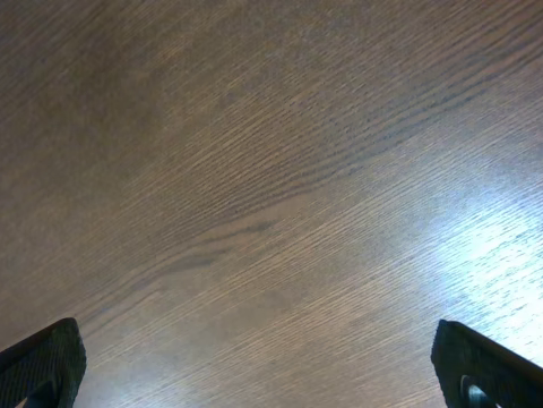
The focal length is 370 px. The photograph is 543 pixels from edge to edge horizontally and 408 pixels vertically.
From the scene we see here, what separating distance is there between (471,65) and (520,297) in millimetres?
169

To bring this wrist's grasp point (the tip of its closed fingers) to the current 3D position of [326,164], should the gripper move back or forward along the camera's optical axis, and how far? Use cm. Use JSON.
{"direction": "forward", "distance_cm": 16.2}

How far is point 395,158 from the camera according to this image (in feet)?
0.830

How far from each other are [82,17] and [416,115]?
236mm

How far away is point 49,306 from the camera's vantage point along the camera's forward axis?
0.978ft

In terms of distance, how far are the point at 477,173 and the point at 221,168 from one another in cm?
17.7

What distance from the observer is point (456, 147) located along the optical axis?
0.249m

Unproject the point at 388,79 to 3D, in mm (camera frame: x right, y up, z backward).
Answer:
(77, 81, -242)

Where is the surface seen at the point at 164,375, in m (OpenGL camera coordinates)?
(-0.090, -0.145, -0.306)

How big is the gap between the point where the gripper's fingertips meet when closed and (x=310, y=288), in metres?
0.190

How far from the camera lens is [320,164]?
25.7cm

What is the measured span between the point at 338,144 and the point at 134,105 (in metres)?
0.146

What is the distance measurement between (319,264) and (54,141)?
21.6 centimetres

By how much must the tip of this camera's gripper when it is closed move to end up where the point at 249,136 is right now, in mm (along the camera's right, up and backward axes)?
(-13, 81, -161)

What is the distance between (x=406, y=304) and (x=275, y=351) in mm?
108

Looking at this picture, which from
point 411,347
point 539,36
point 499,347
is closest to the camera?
point 499,347

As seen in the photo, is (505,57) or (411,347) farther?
(411,347)

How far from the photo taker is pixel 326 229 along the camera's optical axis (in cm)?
26.8

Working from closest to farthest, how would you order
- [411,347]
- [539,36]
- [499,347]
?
[499,347] → [539,36] → [411,347]

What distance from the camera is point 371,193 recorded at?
260 mm

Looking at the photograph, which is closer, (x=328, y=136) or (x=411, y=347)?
(x=328, y=136)

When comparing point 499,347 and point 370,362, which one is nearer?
point 499,347

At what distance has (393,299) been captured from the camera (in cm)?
27.7

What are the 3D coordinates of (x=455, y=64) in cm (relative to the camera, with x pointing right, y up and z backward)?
(11.8, 9.0, -23.7)

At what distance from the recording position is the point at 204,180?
26.5 centimetres

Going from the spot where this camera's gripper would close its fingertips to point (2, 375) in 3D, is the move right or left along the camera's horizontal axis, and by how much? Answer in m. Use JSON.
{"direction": "left", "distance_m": 0.045}

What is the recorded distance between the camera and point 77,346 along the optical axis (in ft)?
0.296
